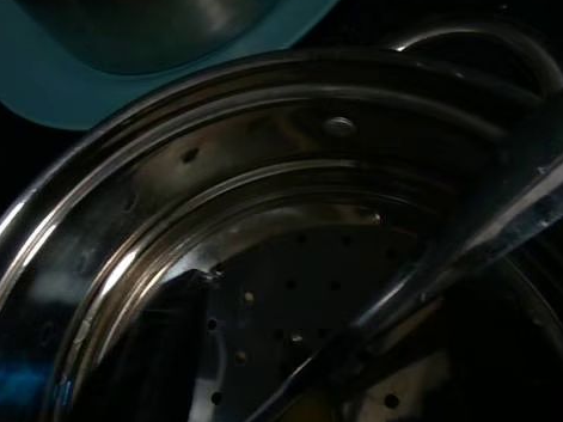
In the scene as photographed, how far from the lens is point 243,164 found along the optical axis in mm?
164

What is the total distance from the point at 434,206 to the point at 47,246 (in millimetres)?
121

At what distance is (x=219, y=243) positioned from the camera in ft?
0.581

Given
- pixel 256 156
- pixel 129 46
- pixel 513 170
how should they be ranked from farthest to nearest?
1. pixel 129 46
2. pixel 256 156
3. pixel 513 170

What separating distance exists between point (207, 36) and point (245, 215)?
9.1 cm

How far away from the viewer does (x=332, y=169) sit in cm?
16.1

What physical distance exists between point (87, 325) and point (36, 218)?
1.67 inches

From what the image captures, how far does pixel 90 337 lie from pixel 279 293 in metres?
0.066

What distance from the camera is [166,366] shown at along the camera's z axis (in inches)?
3.04

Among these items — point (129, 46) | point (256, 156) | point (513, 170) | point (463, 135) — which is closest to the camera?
point (513, 170)

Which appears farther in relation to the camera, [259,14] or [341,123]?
[259,14]

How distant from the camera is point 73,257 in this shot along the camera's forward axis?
0.155 m

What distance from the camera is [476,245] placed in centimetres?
9.2

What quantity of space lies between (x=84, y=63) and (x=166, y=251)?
117mm

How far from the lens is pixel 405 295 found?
10.5 centimetres

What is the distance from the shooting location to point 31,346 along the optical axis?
0.149 meters

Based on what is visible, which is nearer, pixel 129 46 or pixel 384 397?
pixel 384 397

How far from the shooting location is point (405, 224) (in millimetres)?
163

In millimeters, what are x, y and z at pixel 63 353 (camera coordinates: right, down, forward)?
(-72, 47, 158)

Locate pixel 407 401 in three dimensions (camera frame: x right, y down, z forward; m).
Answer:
(0.034, 0.052, 0.129)

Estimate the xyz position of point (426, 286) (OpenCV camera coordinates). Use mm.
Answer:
(30, 16, 100)

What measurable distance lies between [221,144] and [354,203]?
4.9cm
